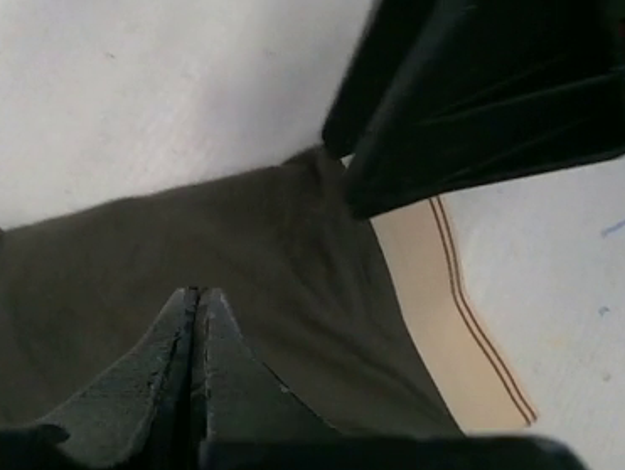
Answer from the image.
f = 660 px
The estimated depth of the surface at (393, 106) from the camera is 19.1 centimeters.
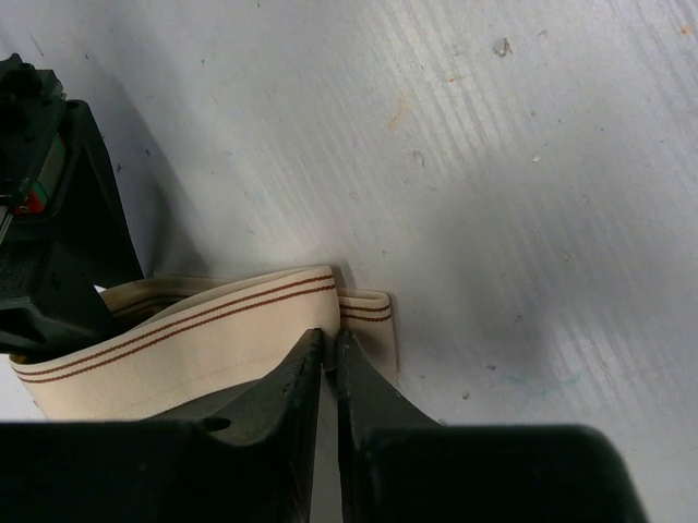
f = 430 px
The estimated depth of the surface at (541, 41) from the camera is 10.4 centimeters.
